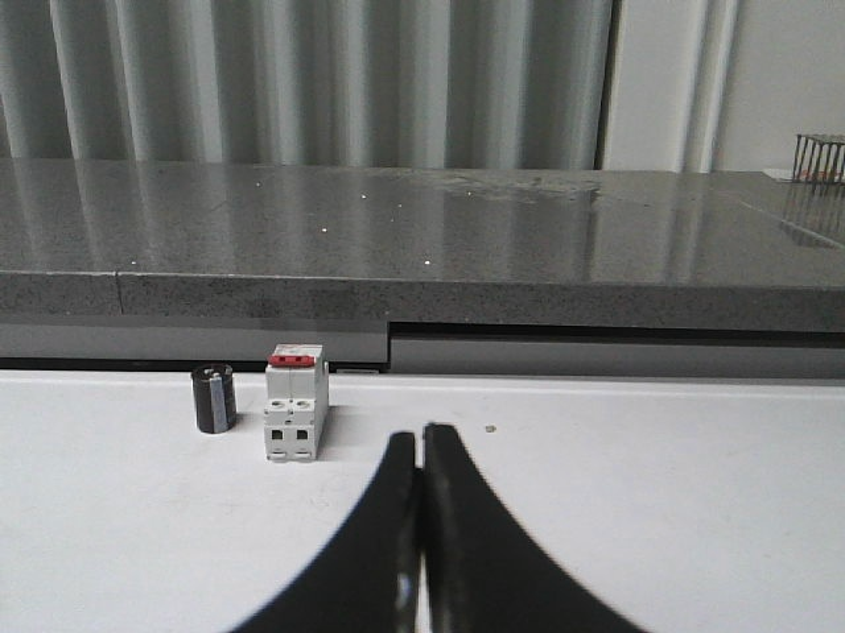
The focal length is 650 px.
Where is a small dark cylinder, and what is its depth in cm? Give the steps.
Location: (213, 379)
Edges: (210, 364), (218, 432)
Size in the image = sqrt((218 - 210)^2 + (432 - 364)^2) = 68 px
True size: about 5.2 cm
Depth = focal length * true size / size in the image = 650 * 5.2 / 68 = 49.7 cm
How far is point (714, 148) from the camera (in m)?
1.142
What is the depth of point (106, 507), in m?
0.419
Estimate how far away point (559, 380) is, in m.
0.587
